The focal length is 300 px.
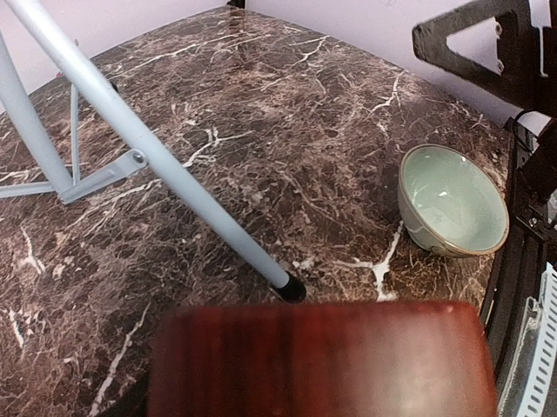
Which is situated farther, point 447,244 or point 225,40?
point 225,40

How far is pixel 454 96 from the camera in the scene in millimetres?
497

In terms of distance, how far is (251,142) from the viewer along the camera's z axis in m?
0.329

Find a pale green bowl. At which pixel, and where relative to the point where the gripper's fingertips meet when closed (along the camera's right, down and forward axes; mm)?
[452, 205], offset (178, -58, 166)

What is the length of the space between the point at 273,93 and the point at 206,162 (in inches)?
6.16

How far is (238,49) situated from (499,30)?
0.442 metres

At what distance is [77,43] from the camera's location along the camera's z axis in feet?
1.395

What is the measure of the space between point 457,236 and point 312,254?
14.1 centimetres

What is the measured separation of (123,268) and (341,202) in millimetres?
212

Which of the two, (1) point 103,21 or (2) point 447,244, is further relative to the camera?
(1) point 103,21

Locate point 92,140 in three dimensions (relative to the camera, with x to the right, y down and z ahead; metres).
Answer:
(-0.220, -0.086, 0.316)

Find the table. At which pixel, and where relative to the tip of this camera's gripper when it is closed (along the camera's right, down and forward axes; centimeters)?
[287, 131], offset (1.7, -14.6, 25.1)

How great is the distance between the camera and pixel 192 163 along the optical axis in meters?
0.304

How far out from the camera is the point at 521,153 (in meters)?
0.370

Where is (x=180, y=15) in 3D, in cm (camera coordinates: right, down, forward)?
(-21.4, -45.9, 57.9)

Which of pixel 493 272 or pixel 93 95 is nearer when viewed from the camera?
pixel 93 95

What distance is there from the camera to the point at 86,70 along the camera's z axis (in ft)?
0.351

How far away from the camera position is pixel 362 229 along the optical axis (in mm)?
272

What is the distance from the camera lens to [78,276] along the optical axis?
22.0cm

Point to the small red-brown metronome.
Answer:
[313, 360]
